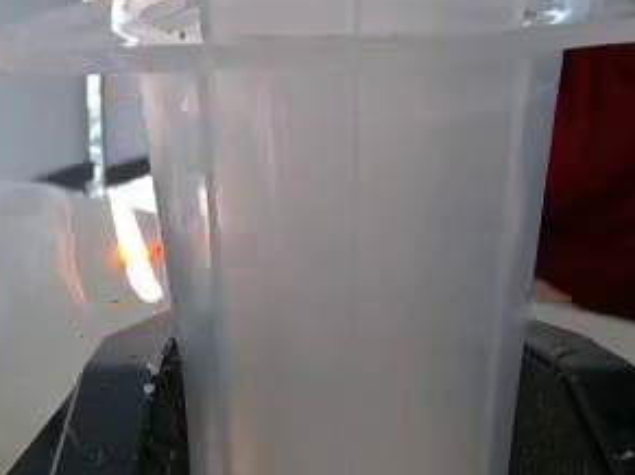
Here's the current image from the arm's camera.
Of the spot at <629, 240> and the spot at <280, 229>, the camera is farther from the spot at <629, 240>.
The spot at <489, 284> appears at a camera distance of 8.0 cm.
The spot at <448, 101> lies at a distance from the spot at <629, 240> of about 95.6 cm.
The distance from the spot at <489, 284> to the spot at <496, 415> is 1.5 cm.
The actual distance between the spot at <260, 362> and the spot at <363, 334> is close to 1.0 cm.
